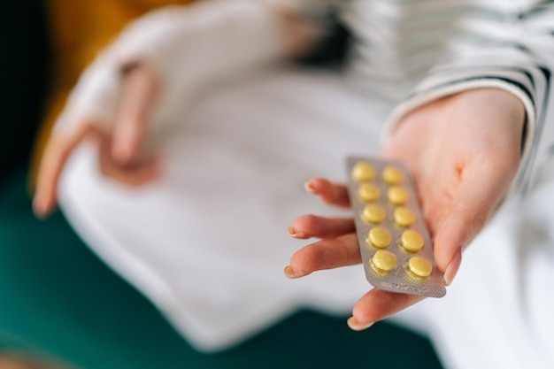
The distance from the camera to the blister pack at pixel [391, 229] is 51.0 centimeters.
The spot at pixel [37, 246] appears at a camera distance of 75.6 centimeters.
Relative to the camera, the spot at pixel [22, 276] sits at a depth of 73.5 centimeters.
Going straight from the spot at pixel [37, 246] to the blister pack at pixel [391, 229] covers 36.5 centimeters.
